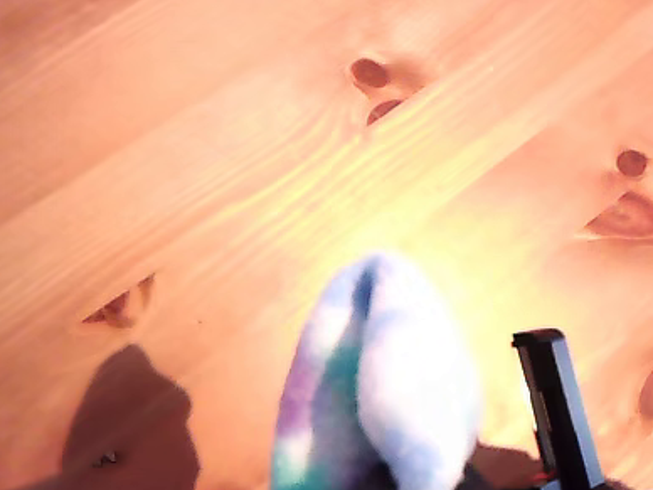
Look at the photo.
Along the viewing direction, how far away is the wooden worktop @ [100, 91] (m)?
The camera is 0.320 metres from the wooden worktop @ [100, 91].
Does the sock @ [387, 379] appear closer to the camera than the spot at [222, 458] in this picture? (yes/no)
Yes
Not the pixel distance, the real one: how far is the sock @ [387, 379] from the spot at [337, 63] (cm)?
Around 25.0 centimetres.
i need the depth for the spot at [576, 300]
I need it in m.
Around 0.335 metres.
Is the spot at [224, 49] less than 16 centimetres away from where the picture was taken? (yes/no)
No
